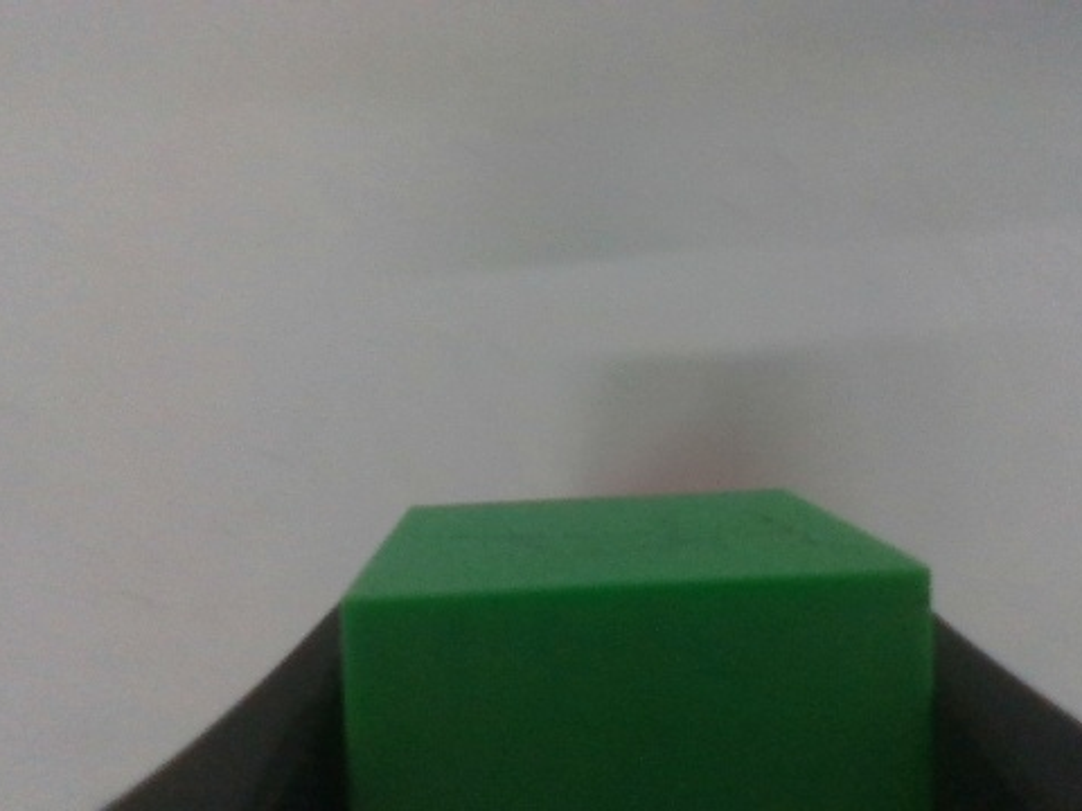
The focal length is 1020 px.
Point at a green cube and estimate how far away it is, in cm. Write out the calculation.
Pixel: (652, 652)
Edges: (343, 651), (929, 651)
Size in the image = 929 - 343 = 586 px
Actual size: about 5.6 cm
Depth = focal length * actual size / size in the image = 1020 * 5.6 / 586 = 9.7 cm
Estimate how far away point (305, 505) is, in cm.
24.5
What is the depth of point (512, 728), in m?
0.092
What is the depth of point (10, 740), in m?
0.229
